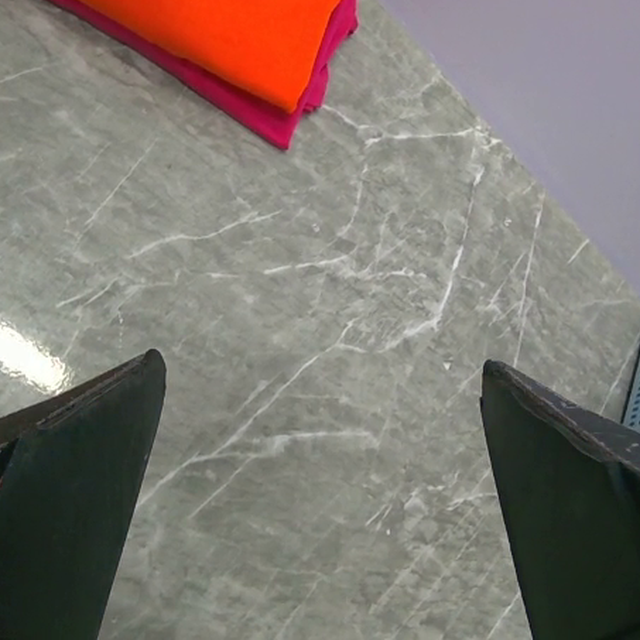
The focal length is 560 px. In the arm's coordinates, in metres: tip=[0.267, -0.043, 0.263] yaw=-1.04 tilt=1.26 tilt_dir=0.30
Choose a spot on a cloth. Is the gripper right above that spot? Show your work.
Cloth: pixel (249, 21)
Going straight down, the gripper lands at: (105, 427)
Error right in the picture ≈ 0.046 m
Error up in the picture ≈ 0.290 m
Picture right, in the arm's axes = (cos(yaw), sin(yaw)) = (cos(-1.04), sin(-1.04)) = (0.506, -0.862)
Picture up, in the arm's axes = (-sin(yaw), cos(yaw)) = (0.862, 0.506)
Move = error right · picture right + error up · picture up = 0.046 · (0.506, -0.862) + 0.290 · (0.862, 0.506) = (0.273, 0.107) m
New position = tip + move = (0.267, -0.043) + (0.273, 0.107) = (0.540, 0.064) m
Length of the move = √(0.273² + 0.107²) = 0.293 m
Lined up (within 0.02 m)? 0.293 ≥ 0.02, so no
